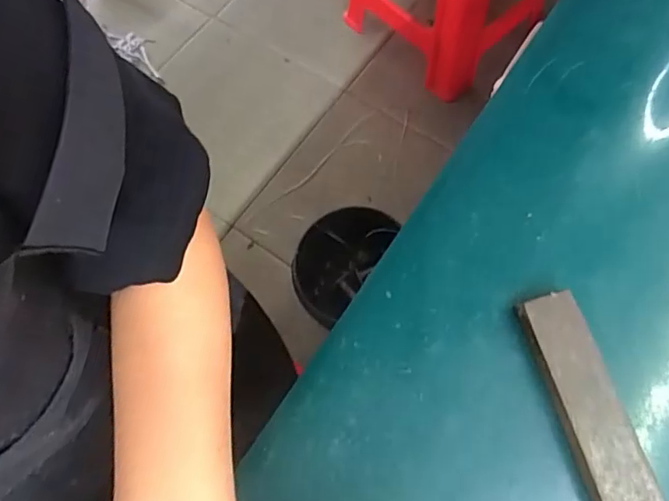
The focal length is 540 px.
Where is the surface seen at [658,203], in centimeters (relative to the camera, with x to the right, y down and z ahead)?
(21.9, -3.3, 35.0)

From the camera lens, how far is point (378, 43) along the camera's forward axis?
1183 millimetres

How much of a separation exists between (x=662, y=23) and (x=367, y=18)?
0.886m

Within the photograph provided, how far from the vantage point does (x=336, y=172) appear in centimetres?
113.2

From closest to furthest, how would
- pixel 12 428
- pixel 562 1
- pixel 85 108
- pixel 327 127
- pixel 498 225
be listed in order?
pixel 85 108 < pixel 12 428 < pixel 498 225 < pixel 562 1 < pixel 327 127

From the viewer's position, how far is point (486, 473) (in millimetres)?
316

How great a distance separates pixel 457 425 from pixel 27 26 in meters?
0.288

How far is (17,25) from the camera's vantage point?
0.638 feet

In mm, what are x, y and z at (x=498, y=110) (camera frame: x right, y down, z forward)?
(119, -102, 373)

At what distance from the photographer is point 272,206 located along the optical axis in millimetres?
1114

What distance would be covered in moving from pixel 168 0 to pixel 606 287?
4.216ft

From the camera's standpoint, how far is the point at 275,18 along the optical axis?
1.257 metres

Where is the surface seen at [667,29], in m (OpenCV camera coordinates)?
(0.261, -0.174, 0.387)

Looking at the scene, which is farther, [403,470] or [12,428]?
[403,470]

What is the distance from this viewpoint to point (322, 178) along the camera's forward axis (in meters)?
1.135

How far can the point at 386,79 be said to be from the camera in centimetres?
117.2

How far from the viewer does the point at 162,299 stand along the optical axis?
0.309 metres

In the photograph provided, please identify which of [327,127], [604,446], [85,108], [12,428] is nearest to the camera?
[85,108]

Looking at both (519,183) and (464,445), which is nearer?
(464,445)

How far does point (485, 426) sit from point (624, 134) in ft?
0.731

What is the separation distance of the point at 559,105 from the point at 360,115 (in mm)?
846

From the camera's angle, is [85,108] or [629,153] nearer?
[85,108]

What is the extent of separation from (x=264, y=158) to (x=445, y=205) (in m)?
0.888
